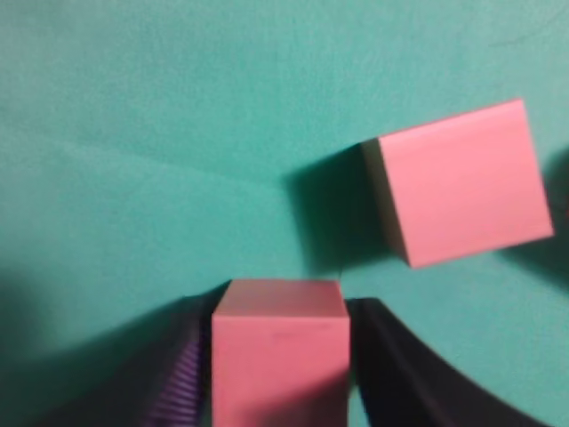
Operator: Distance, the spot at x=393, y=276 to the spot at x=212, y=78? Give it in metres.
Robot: Roughly 0.077 m
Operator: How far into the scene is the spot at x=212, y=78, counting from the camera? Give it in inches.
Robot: Roughly 4.9 in
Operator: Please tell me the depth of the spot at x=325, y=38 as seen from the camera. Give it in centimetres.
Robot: Roughly 12.1 cm
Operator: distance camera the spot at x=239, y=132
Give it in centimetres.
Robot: Roughly 12.5 cm
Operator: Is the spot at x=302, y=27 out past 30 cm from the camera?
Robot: No
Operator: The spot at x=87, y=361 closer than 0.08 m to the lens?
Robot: No
